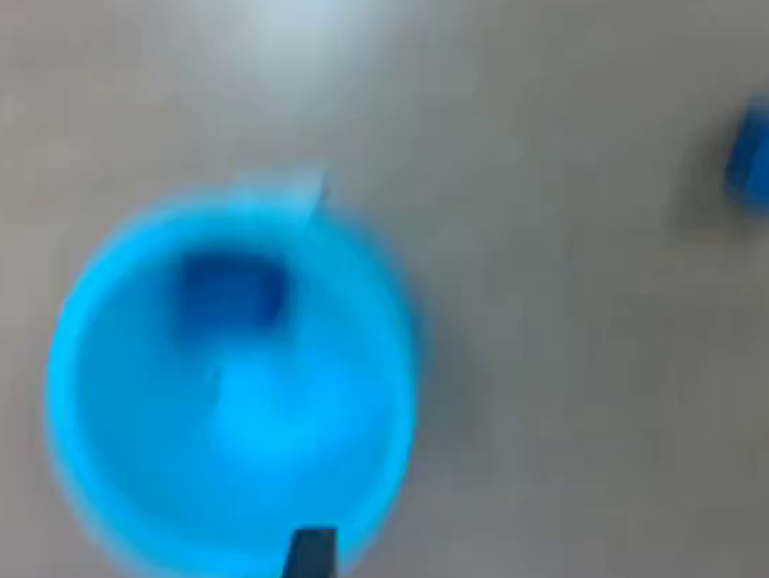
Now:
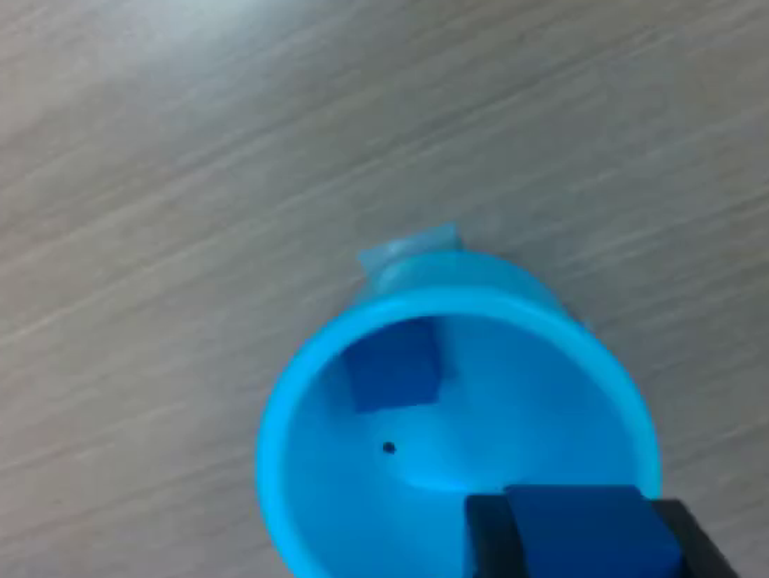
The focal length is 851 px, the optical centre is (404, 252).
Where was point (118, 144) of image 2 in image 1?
[32, 35]
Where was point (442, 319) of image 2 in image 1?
[292, 266]
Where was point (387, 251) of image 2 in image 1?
[258, 191]
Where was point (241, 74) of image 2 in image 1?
out of view
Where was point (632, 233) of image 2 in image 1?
[482, 226]
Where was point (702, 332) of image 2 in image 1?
[527, 333]
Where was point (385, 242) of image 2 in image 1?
[257, 183]
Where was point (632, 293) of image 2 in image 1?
[471, 282]
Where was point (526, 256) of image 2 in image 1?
[382, 226]
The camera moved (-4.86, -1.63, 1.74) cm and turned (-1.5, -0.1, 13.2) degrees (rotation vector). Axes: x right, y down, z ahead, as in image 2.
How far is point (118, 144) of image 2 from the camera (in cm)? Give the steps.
Same point in image 1: (32, 35)
Lens distortion: small
Corrected for the turn = (32, 35) rotated by (1.5, 0.1, -13.2) degrees = (-11, 103)
Parallax in x = -11 − 118 = -129 px
Pixels from centre = -11 − 404 = -415 px
Depth = (focal length × move right − pixels from centre × move ahead) / parallax = (851 × (-4.86) − (-415) × 1.74) / (-129) = (-4135.86 − (-722.1)) / (-129) = -3413.76 / (-129) = 26.5 cm
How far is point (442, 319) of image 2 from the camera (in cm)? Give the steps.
Same point in image 1: (292, 266)
Lens distortion: small
Corrected for the turn = (292, 266) rotated by (1.5, 0.1, -13.2) degrees = (297, 269)
Parallax in x = 297 − 442 = -145 px
Pixels from centre = 297 − 404 = -107 px
Depth = (focal length × move right − pixels from centre × move ahead) / parallax = (851 × (-4.86) − (-107) × 1.74) / (-145) = (-4135.86 − (-186.18)) / (-145) = -3949.68 / (-145) = 27.2 cm
